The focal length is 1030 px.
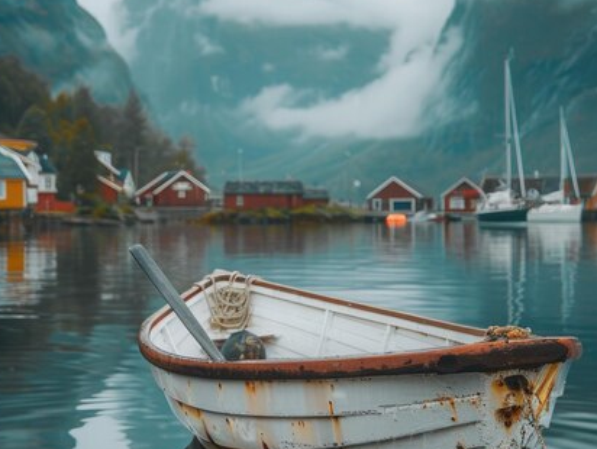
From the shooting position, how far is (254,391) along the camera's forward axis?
10.0 meters

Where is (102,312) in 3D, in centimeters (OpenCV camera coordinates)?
(-531, 237, 2762)

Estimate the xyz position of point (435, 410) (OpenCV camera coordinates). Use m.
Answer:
(1.18, 1.60, 8.84)

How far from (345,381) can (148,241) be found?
64.1 m

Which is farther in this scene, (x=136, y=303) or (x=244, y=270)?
(x=244, y=270)

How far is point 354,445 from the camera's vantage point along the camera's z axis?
942 centimetres

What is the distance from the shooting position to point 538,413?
343 inches

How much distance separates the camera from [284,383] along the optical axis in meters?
9.64

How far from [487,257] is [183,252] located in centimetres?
1674

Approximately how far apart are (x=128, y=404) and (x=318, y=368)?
23.5ft

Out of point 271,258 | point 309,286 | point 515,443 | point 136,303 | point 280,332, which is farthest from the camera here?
point 271,258

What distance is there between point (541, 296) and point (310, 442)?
2428cm

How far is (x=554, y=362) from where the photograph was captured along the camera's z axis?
8448 mm

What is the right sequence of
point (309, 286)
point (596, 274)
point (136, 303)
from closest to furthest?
point (136, 303) < point (309, 286) < point (596, 274)

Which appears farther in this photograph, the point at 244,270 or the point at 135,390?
the point at 244,270

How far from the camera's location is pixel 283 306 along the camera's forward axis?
14.7m

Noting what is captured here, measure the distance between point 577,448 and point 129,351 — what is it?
10.5 metres

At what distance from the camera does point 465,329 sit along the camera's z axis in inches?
441

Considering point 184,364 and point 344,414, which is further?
point 184,364

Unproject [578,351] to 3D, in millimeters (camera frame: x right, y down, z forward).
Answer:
(2318, 1050, 8543)

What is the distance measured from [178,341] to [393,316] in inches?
142

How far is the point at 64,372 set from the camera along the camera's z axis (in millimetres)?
18090

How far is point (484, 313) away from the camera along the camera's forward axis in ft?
90.5
